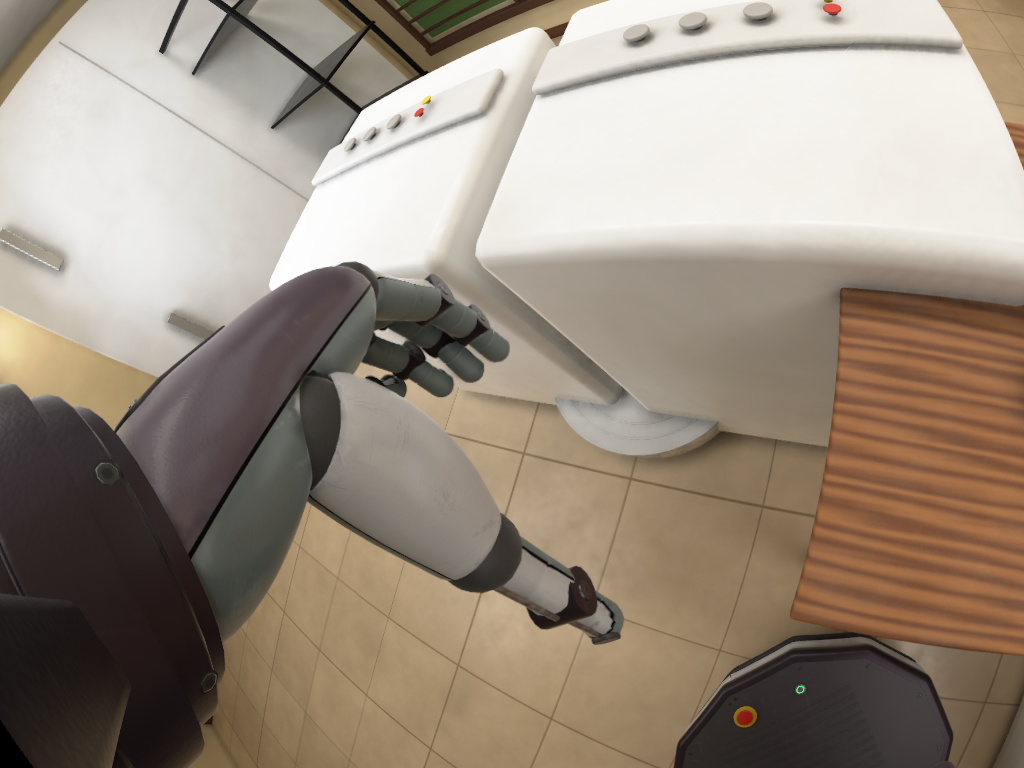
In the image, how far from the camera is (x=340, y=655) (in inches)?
64.76

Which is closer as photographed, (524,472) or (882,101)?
(882,101)

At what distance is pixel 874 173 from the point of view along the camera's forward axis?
31.3 centimetres

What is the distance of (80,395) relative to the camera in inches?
64.32

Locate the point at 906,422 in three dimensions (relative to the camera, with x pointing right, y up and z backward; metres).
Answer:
(0.350, -0.034, -0.302)

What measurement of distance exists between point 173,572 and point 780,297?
0.53 metres

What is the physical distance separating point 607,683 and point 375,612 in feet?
3.21

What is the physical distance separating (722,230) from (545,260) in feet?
0.73

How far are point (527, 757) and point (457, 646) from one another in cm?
44.6

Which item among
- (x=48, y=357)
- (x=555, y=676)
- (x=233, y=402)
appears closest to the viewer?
(x=233, y=402)

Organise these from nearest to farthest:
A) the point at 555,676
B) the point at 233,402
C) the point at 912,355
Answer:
the point at 233,402 < the point at 912,355 < the point at 555,676

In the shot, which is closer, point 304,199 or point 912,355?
point 912,355

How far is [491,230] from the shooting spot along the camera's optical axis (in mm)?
594

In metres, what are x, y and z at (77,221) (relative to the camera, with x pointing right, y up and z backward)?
(-1.877, 0.702, -1.264)

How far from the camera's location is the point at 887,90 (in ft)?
1.03

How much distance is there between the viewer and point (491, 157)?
2.388ft

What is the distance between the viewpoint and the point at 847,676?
0.57m

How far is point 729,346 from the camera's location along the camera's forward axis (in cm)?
60.8

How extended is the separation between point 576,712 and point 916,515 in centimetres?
115.0

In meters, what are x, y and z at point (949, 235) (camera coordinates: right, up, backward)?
(0.384, 0.130, -0.258)

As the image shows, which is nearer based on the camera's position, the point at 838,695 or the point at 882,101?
the point at 882,101

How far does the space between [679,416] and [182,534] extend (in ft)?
3.75

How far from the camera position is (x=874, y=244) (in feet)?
1.01
